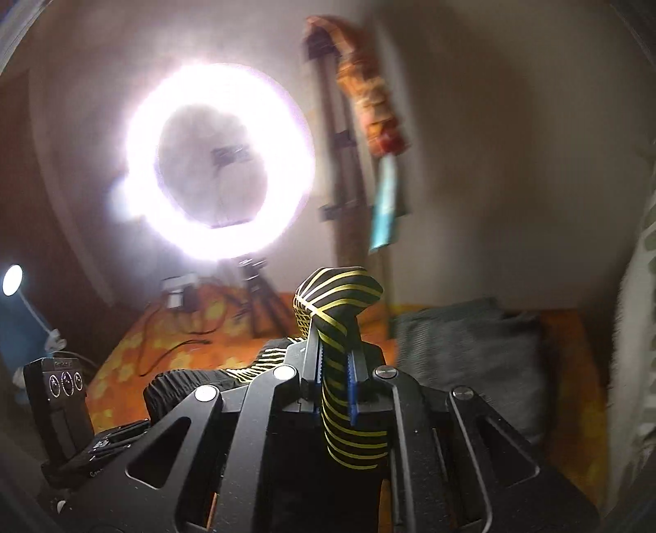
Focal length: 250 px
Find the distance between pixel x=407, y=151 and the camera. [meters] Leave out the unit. 0.33
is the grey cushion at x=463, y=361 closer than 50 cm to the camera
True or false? true
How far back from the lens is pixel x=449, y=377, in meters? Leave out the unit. 0.26
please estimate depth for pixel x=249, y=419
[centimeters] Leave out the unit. 6
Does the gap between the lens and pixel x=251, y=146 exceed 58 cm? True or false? false
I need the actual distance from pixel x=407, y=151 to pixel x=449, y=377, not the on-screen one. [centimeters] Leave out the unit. 31
